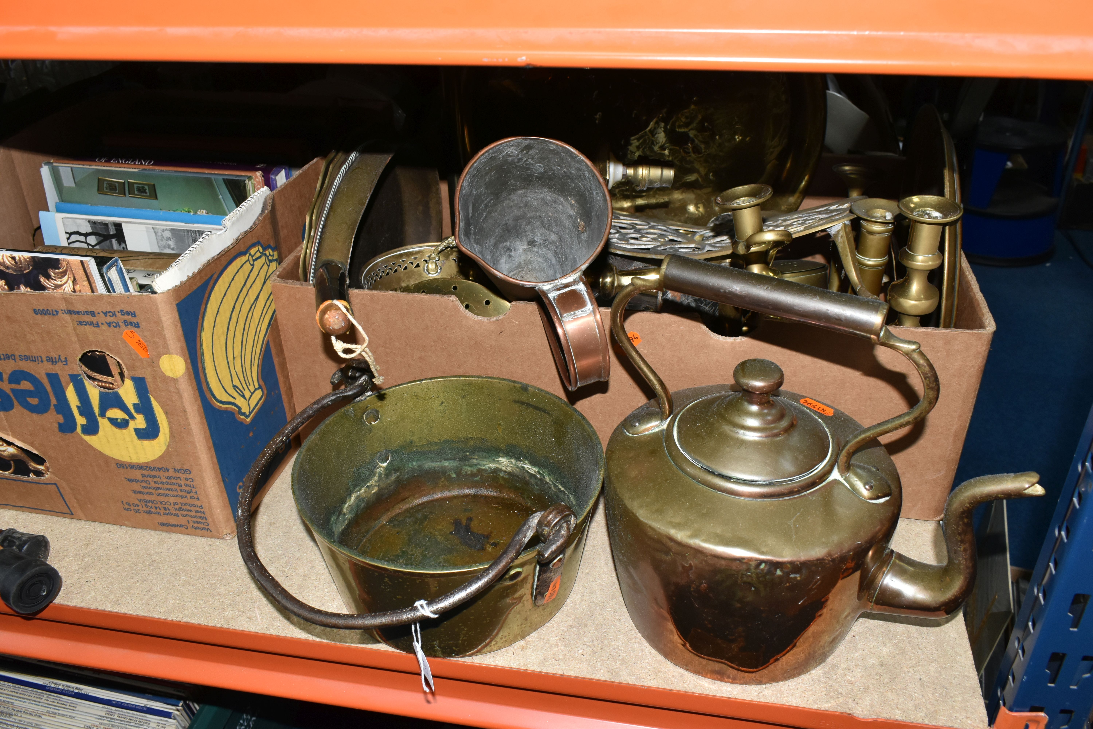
[INFO] the cardboard box at x=672, y=354 observed depth: 766mm.
[INFO] camera-to-copper kettle at x=769, y=498 distance: 636mm.
[INFO] distance from camera to the kettle lid at x=751, y=438: 648mm.
[INFO] the book with pictures at x=146, y=188 camera range: 843mm.
